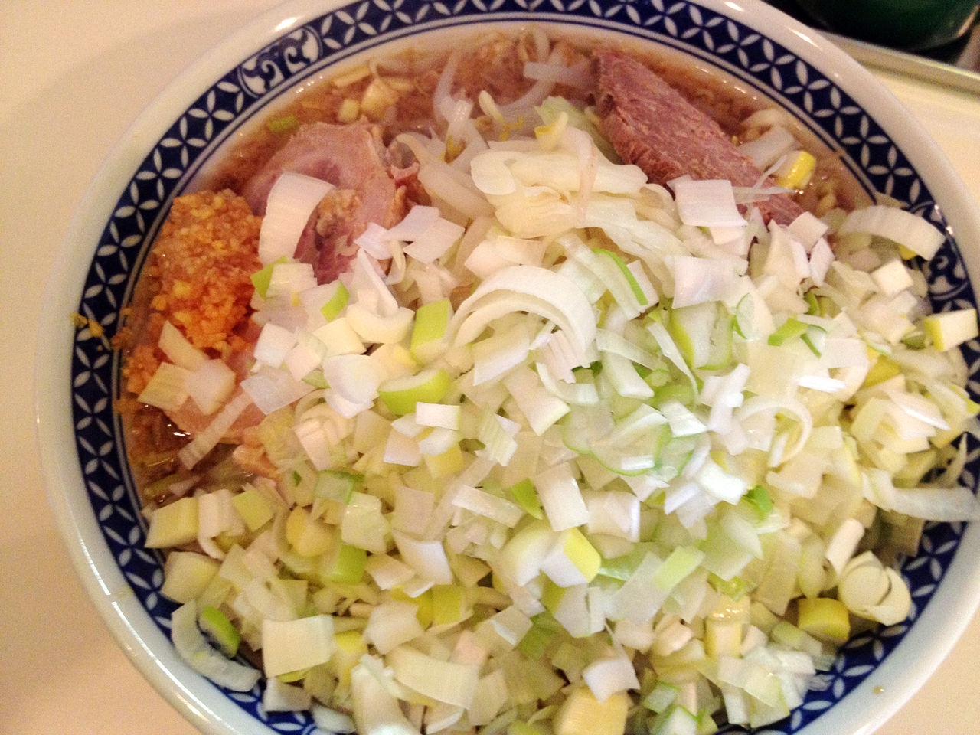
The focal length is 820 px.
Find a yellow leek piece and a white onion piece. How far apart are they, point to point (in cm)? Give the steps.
Yellow leek piece: at (415, 390), depth ≈ 16.2 cm
White onion piece: at (539, 302), depth ≈ 16.3 cm
Gap in the image plane ≈ 3.0 cm
Depth gap = 16.3 - 16.2 = 0.1 cm
Total distance = sqrt(gap in the image plane^2 + depth gap^2) = sqrt(3.0^2 + 0.1^2) = 3.0 cm
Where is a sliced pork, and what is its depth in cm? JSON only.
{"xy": [671, 132], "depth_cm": 19.8}
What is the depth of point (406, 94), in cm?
22.0
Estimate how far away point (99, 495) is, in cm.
17.5
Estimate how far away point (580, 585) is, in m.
0.163
